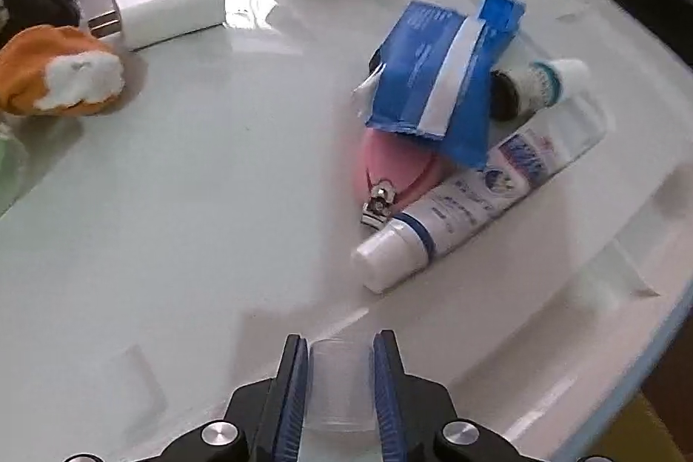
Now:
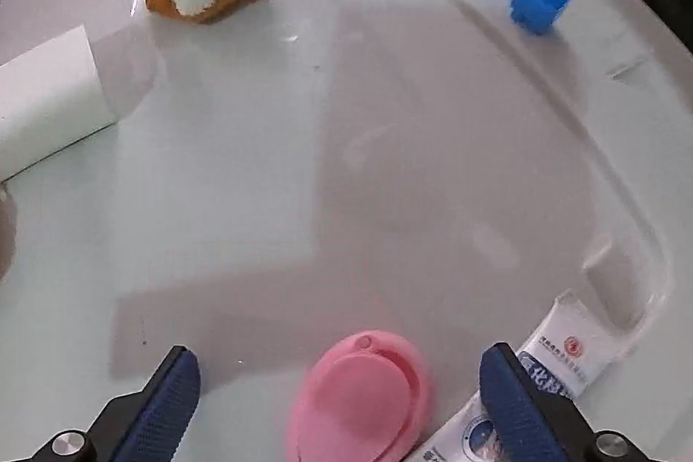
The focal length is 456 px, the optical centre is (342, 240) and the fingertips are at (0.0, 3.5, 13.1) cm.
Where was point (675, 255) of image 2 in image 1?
[620, 113]
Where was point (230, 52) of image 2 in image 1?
out of view
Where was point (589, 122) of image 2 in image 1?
[547, 42]
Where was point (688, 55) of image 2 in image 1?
[626, 15]
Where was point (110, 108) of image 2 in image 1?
[225, 15]
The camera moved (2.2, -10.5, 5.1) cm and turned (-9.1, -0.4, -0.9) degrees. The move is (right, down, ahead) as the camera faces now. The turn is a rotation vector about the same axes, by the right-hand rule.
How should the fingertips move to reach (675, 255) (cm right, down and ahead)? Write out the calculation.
Match in image 1: (620, 113)
Lens distortion: too large to triangulate
Depth ~ 14.1 cm
Right of the camera ~ 12.8 cm
Down from the camera ~ 0.6 cm
From the fingertips = (right, down, depth) - fingertips = (12.8, 0.6, 14.1) - (0.0, 3.5, 13.1) = (12.8, -2.9, 1.0) cm
Would closing now pinch that exact spot? no
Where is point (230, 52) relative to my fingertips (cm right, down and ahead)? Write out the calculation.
Match in image 1: out of view, so can't triangulate
Depth ~ 15.8 cm
Right of the camera ~ -4.2 cm
Down from the camera ~ -7.1 cm
From the fingertips = (right, down, depth) - fingertips = (-4.2, -7.1, 15.8) - (0.0, 3.5, 13.1) = (-4.2, -10.6, 2.7) cm
Would closing now pinch that exact spot? no
